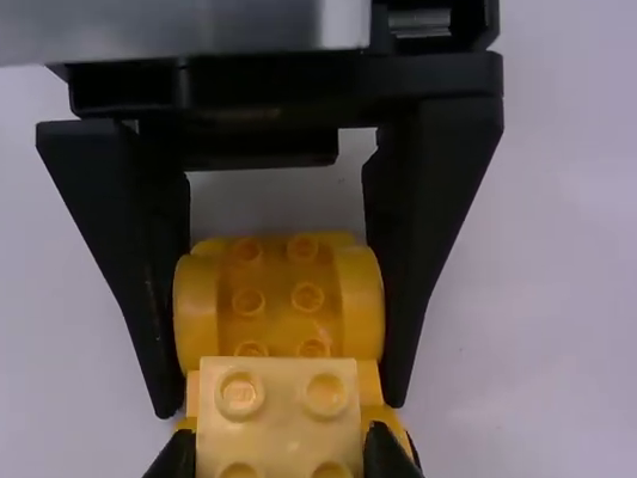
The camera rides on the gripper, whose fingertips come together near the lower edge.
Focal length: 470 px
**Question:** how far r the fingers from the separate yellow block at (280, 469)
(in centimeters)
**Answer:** 1.2 cm.

